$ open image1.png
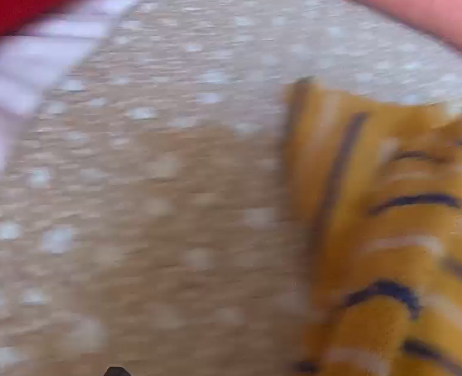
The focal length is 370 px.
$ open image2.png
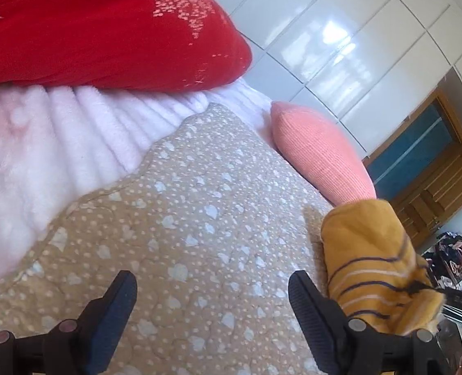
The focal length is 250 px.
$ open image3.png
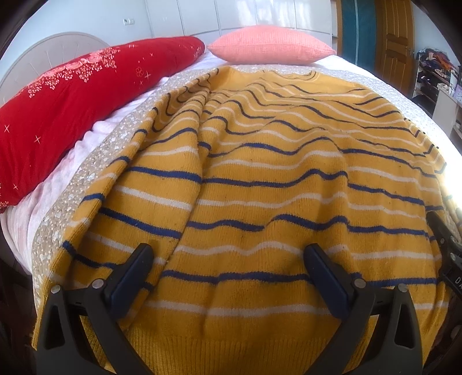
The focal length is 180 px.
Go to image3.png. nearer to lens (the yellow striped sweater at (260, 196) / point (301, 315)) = point (301, 315)
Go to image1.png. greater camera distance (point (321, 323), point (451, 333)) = point (321, 323)
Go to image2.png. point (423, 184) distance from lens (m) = 2.521
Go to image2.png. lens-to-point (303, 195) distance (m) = 0.509
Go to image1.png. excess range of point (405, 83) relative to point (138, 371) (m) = 0.182
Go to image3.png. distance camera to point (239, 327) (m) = 0.072
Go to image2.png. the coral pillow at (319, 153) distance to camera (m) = 0.572
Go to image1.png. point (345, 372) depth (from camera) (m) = 0.094
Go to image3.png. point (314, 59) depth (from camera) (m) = 0.405
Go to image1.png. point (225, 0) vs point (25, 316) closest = point (25, 316)
